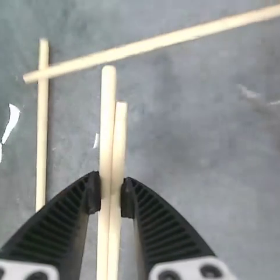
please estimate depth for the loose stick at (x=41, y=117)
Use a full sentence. The loose stick at (x=41, y=117) lies at roughly 6.6 in from the camera.
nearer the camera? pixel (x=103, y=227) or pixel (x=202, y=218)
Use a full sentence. Out of pixel (x=103, y=227) and pixel (x=202, y=218), closest to the camera is pixel (x=103, y=227).
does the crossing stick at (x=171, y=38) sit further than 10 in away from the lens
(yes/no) no
